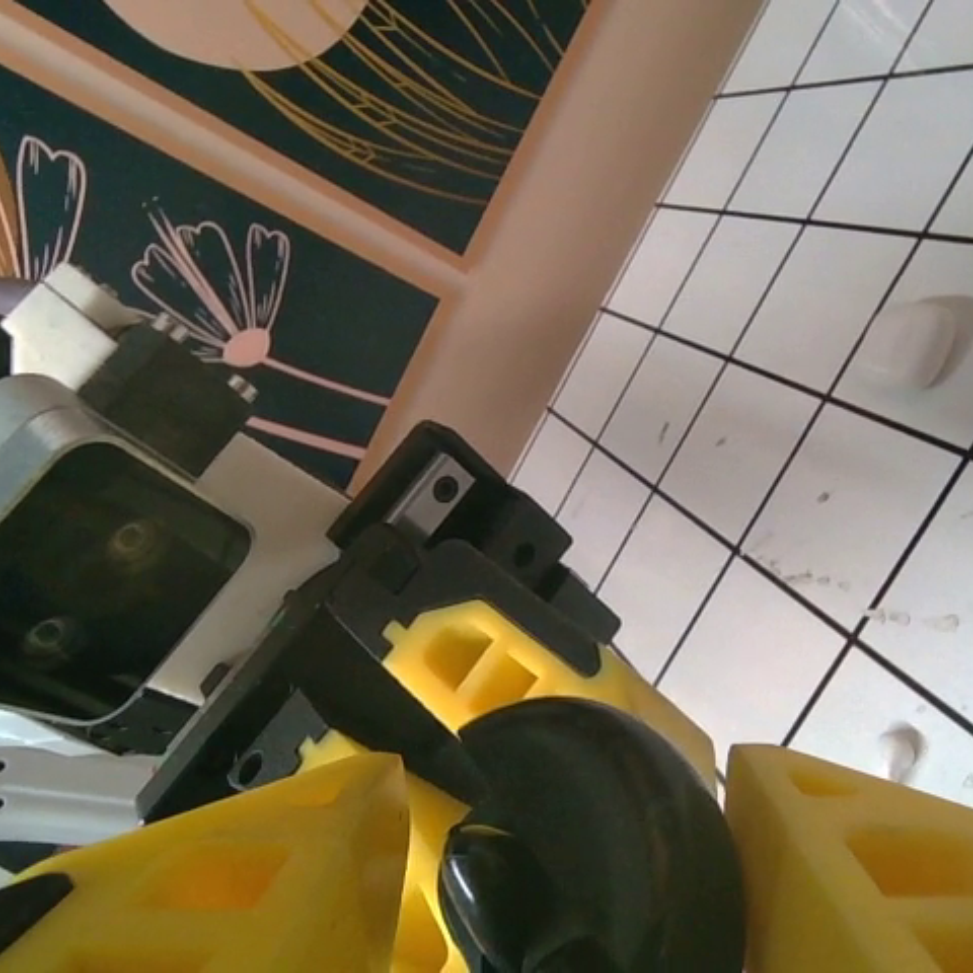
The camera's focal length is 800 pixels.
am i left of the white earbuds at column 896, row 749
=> yes
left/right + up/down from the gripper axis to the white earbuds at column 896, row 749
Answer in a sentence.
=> In the gripper's own frame, pointing the fingers straight at the white earbuds at column 896, row 749 calls for a shift of 148 mm to the right and 178 mm down.
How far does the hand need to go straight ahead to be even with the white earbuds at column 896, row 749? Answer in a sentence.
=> Depth-wise, along the approach, the white earbuds at column 896, row 749 lie in front of the fingers by 190 mm.
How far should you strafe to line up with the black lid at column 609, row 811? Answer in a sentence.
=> To be in line with the black lid at column 609, row 811, the fingertips should slide 4 mm to the right.
